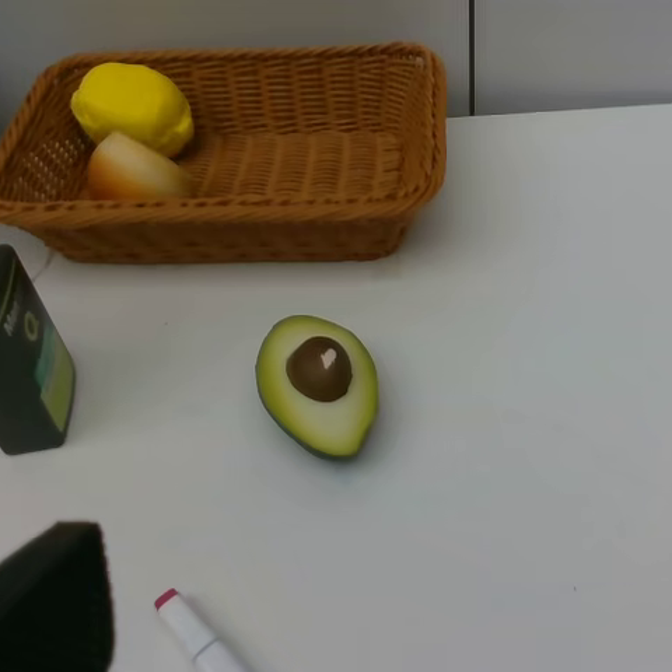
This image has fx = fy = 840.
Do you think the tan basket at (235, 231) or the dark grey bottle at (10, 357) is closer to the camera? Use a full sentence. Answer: Comparing how far the tan basket at (235, 231) and the dark grey bottle at (10, 357) are from the camera, the nearer is the dark grey bottle.
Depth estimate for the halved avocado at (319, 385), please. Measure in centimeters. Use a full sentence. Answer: The distance between the lens and the halved avocado at (319, 385) is 44.1 centimeters.
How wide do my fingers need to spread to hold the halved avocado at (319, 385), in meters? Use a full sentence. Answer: A gripper closing on the halved avocado at (319, 385) needs an opening of about 0.072 meters.
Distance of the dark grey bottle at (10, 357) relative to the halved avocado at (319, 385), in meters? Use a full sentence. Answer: Taking depth into account, the halved avocado at (319, 385) and the dark grey bottle at (10, 357) are 0.152 meters apart.
